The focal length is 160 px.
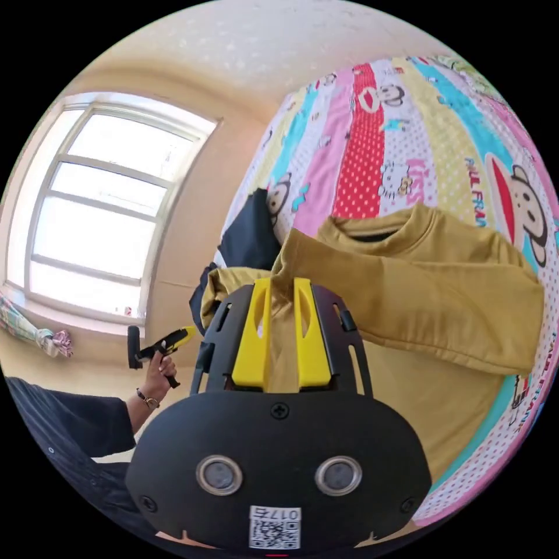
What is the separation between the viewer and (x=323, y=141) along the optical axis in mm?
394

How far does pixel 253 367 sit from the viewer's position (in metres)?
0.064

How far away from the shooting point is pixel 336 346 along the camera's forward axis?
0.071 meters

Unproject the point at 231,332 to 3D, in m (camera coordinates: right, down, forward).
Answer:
(-0.024, 0.024, 0.078)

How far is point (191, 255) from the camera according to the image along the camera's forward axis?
1.092 m

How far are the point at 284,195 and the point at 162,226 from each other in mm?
964

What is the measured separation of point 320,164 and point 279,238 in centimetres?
25.6

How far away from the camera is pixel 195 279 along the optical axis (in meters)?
1.167

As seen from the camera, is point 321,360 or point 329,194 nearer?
point 321,360

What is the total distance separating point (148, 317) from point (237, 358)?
138.9 centimetres

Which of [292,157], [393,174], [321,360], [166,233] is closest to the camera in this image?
[321,360]

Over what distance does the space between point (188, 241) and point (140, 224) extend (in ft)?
1.578

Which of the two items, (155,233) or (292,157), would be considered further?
(155,233)

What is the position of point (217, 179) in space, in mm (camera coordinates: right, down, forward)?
(-462, -787, 1016)

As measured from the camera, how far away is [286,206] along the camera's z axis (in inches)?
18.18

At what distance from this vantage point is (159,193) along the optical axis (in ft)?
3.222

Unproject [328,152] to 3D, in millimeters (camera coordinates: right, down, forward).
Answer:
(145, -393, 374)

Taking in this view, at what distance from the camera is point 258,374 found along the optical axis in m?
0.061

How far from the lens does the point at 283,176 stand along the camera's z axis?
504mm

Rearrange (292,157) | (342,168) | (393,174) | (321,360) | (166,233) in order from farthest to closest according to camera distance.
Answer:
(166,233) > (292,157) > (342,168) > (393,174) > (321,360)

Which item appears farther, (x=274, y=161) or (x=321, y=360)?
(x=274, y=161)

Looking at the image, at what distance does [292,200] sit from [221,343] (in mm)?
468

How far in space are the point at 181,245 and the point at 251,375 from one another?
48.56 inches
